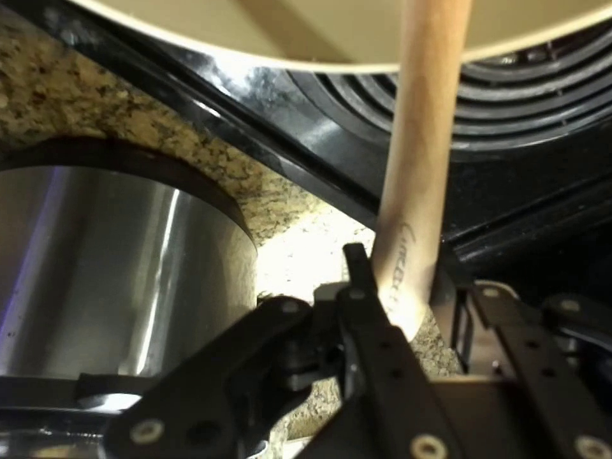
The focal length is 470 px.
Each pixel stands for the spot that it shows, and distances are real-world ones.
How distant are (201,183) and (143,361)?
0.141 m

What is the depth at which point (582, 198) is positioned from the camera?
30.2 cm

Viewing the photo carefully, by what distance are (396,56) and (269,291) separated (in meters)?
0.428

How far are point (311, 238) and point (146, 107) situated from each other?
0.201 meters

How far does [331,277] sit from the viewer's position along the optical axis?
0.525 m

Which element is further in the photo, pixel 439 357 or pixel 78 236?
pixel 439 357

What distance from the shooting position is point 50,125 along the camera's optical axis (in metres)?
0.331

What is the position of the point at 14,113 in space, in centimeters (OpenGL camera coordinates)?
(-19.7, 7.8, -32.1)

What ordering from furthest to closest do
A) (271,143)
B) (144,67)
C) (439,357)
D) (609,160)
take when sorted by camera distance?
(439,357)
(609,160)
(271,143)
(144,67)

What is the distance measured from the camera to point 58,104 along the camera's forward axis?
0.314 meters

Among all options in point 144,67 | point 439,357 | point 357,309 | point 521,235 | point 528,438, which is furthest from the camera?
point 439,357

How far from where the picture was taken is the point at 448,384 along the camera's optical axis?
9.5 centimetres

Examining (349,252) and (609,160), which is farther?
(609,160)

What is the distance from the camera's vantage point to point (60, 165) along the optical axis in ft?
0.993

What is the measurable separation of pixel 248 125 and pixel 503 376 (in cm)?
19.1

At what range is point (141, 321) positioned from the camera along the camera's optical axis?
0.886 ft

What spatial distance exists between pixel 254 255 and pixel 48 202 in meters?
0.160

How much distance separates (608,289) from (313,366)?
25.3 cm

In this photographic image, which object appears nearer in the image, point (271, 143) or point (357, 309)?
point (357, 309)

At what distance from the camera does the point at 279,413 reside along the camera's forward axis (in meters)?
0.115

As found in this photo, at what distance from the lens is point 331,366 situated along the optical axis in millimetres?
122

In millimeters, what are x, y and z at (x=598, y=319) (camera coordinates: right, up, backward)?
(72, -22, -113)

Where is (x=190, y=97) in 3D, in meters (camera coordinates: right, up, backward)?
(-0.057, 0.066, -0.233)
